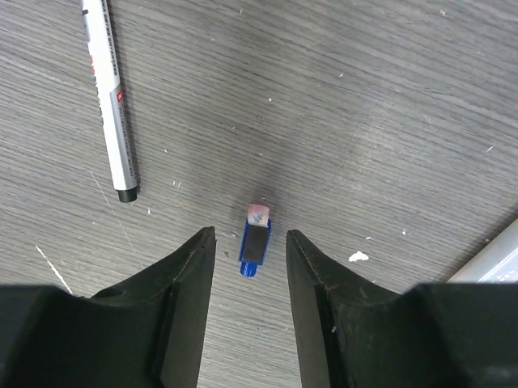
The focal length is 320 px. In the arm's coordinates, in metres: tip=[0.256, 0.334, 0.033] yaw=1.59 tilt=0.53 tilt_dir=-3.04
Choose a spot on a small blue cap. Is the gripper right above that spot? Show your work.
Small blue cap: pixel (248, 268)
Where the gripper would land: (251, 221)
Error right in the picture ≈ -0.002 m
Error up in the picture ≈ -0.027 m
Picture right, in the arm's axes = (cos(yaw), sin(yaw)) = (cos(1.59), sin(1.59)) = (-0.019, 1.000)
Picture up, in the arm's axes = (-sin(yaw), cos(yaw)) = (-1.000, -0.019)
Move = error right · picture right + error up · picture up = -0.002 · (-0.019, 1.000) + (-0.027) · (-1.000, -0.019) = (0.027, -0.001) m
Goal = tip + move = (0.256, 0.334) + (0.027, -0.001) = (0.283, 0.333) m
Distance to move = √(0.027² + (-0.001)²) = 0.027 m
Lined up (within 0.02 m)? 0.027 ≥ 0.02, so no
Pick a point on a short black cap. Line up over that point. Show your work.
Short black cap: pixel (126, 196)
Where the gripper would land: (251, 221)
Error right in the picture ≈ -0.061 m
Error up in the picture ≈ 0.015 m
Picture right, in the arm's axes = (cos(yaw), sin(yaw)) = (cos(1.59), sin(1.59)) = (-0.019, 1.000)
Picture up, in the arm's axes = (-sin(yaw), cos(yaw)) = (-1.000, -0.019)
Move = error right · picture right + error up · picture up = -0.061 · (-0.019, 1.000) + 0.015 · (-1.000, -0.019) = (-0.014, -0.061) m
Goal = tip + move = (0.256, 0.334) + (-0.014, -0.061) = (0.242, 0.273) m
Distance to move = √((-0.014)² + (-0.061)²) = 0.063 m
Lined up before moving (within 0.02 m)? 0.063 ≥ 0.02, so no
